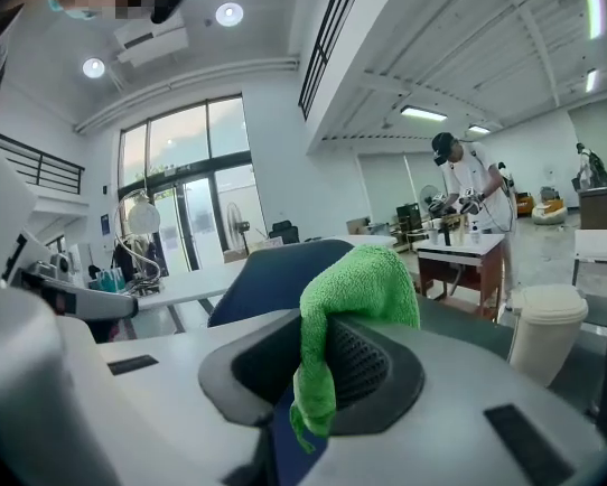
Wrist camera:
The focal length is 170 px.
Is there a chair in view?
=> yep
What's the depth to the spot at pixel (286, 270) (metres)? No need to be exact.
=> 0.3 metres
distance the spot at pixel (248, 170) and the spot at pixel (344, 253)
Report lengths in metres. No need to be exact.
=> 3.8 metres
